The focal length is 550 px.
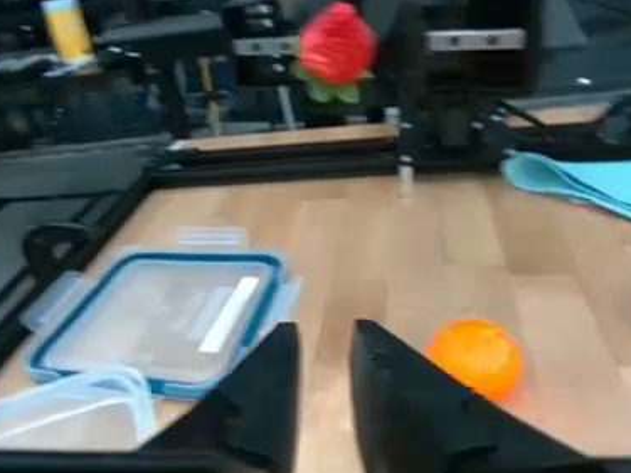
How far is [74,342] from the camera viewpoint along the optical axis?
1.337ft

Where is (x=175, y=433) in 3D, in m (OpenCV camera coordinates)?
(-0.016, 0.023, 0.061)

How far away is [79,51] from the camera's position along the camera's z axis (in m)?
1.945

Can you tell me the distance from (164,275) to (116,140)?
3.373 meters

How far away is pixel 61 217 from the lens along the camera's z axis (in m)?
2.716

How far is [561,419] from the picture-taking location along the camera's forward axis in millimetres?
310

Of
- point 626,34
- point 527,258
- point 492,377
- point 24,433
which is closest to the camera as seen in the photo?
point 24,433

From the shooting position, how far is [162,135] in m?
3.541

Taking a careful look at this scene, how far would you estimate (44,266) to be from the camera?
20.77 inches

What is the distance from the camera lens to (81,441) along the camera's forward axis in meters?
0.325

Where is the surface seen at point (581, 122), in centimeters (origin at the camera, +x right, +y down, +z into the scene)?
(29.8, -12.9, 63.7)

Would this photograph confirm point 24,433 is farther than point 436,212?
No

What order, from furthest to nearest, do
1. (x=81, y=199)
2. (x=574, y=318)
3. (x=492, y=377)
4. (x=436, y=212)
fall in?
(x=81, y=199), (x=436, y=212), (x=574, y=318), (x=492, y=377)

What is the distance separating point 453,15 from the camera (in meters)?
0.301

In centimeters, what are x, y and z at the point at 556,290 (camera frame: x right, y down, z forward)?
(17.5, 4.0, 41.1)

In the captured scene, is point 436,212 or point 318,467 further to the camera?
point 436,212

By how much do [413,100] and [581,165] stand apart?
1.048ft

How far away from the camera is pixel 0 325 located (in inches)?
16.26

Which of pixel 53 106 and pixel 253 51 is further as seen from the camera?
pixel 53 106

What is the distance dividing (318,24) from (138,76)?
91.4cm

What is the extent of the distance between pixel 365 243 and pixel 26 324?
297 millimetres

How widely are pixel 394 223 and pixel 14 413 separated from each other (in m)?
0.363

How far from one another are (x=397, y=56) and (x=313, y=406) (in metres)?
0.210
